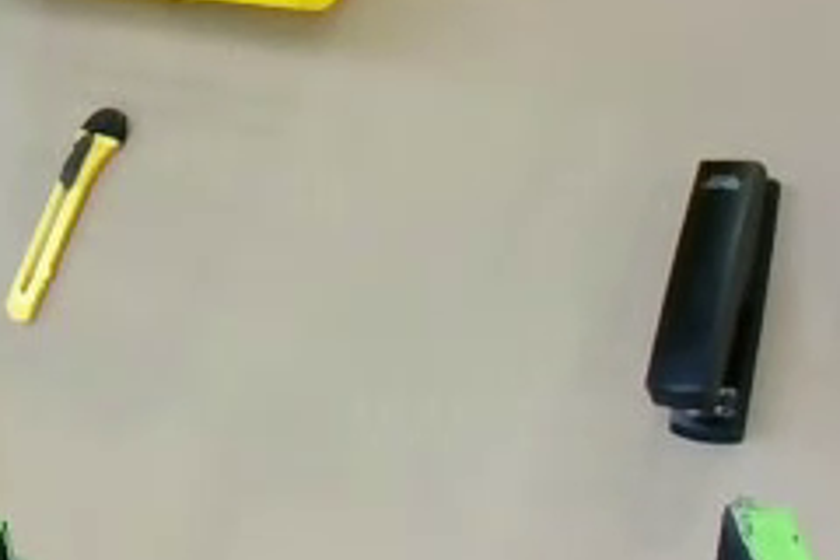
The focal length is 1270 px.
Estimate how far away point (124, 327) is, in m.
0.726
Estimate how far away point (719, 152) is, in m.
0.575
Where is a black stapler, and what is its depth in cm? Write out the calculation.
Pixel: (719, 274)
Endpoints: (691, 440), (733, 163)
Apparent size = √((733 - 691)² + (440 - 163)²) = 280 px
True size ≈ 12.0 cm
Distance = focal length × true size / apparent size = 1270 × 12.0 / 280 = 54.4 cm
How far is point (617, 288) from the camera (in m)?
0.576
